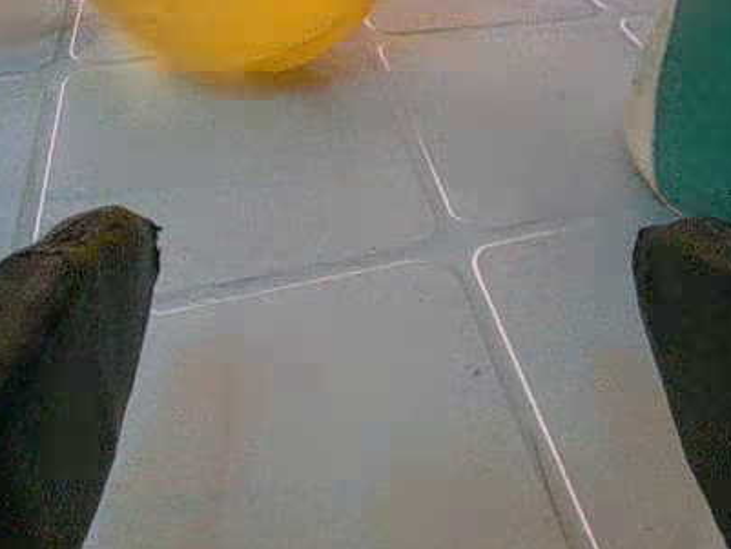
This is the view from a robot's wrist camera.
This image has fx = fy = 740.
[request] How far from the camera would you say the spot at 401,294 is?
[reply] Maybe 17.5 cm.
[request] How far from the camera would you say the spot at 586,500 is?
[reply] Maybe 14.3 cm.
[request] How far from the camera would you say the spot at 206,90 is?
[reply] Maybe 22.8 cm.
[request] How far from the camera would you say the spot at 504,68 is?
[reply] Maybe 25.7 cm.
